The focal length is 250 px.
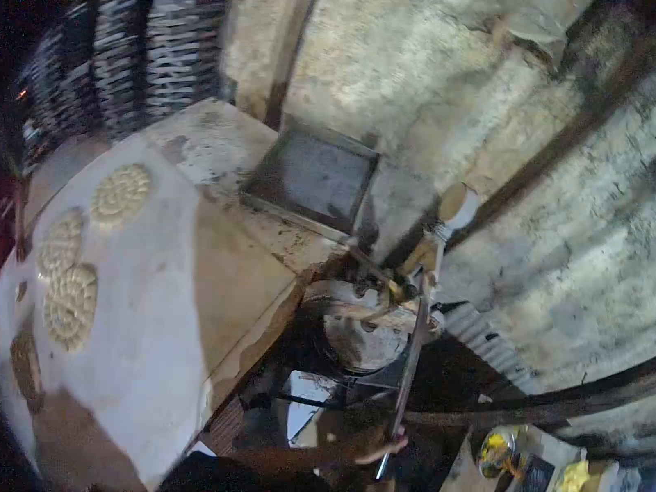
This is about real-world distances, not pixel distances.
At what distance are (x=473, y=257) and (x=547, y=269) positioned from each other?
395mm

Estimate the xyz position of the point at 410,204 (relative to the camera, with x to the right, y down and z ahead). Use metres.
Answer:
(0.430, -0.226, 1.276)

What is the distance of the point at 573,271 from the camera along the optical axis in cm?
71.0

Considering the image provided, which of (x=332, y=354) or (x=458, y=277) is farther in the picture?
(x=458, y=277)

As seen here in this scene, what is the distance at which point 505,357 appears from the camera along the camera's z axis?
1151 millimetres

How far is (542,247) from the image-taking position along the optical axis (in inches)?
32.26

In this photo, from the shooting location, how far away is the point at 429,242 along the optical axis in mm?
545

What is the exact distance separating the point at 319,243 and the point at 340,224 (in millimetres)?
98

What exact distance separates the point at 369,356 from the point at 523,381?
1297mm

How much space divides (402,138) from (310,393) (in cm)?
148.6

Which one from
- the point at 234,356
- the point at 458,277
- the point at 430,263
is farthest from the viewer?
the point at 458,277

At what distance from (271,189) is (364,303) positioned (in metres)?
0.521

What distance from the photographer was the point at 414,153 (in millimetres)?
1066

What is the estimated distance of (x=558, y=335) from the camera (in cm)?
87.6

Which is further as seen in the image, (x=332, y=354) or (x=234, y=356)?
(x=332, y=354)

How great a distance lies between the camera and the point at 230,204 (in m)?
0.831

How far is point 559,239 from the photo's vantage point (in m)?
0.738

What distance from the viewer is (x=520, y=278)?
3.188 feet

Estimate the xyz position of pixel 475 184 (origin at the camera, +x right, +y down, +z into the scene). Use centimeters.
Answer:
(58.8, -26.2, 87.7)

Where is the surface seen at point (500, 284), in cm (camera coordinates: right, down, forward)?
(88.0, 19.0, 106.3)

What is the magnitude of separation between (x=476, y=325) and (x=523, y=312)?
296 millimetres

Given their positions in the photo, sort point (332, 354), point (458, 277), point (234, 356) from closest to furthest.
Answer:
1. point (234, 356)
2. point (332, 354)
3. point (458, 277)
